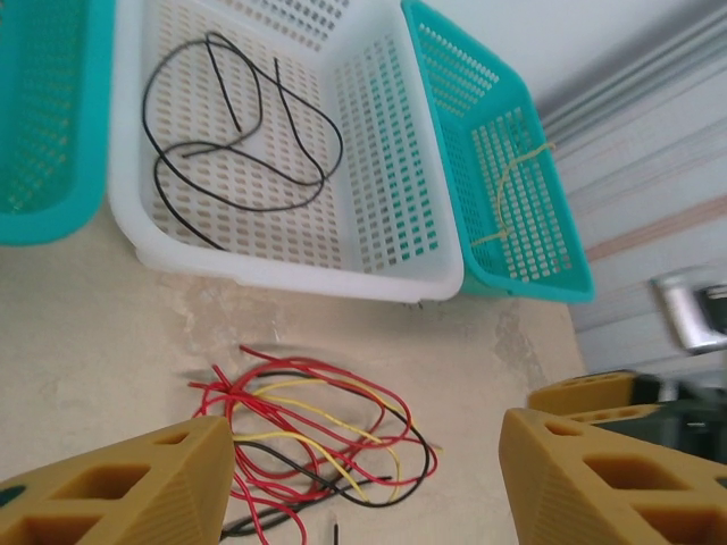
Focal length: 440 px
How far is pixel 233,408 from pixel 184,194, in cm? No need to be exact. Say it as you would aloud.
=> sixteen centimetres
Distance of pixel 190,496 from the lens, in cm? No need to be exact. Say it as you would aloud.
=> seven centimetres
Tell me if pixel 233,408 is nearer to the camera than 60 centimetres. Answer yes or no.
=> yes
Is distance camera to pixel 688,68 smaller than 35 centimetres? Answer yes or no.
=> no
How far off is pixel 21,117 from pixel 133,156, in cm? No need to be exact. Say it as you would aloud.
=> twelve centimetres
